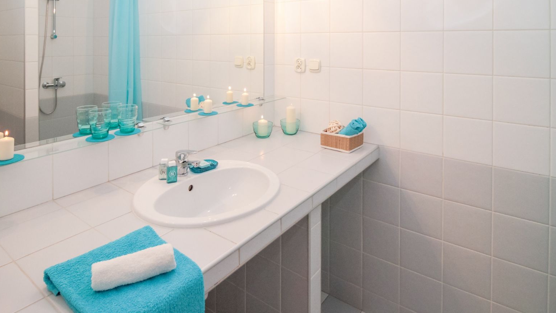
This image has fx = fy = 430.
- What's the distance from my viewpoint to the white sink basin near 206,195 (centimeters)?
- The white sink basin near 206,195 has a depth from the camera of 160.5 centimeters.
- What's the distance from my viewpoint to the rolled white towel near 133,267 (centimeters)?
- The rolled white towel near 133,267 has a depth from the camera of 97.3 centimeters.
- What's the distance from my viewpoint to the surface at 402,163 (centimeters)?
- The surface at 402,163 has a depth from the camera of 188.1 centimeters.
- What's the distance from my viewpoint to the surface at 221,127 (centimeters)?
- The surface at 221,127 has a depth from the camera of 200.4 centimeters.
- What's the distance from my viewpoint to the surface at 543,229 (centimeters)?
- The surface at 543,229 has a depth from the camera of 157.0 centimeters.
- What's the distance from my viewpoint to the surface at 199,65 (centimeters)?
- The surface at 199,65 has a depth from the camera of 192.6 centimeters.
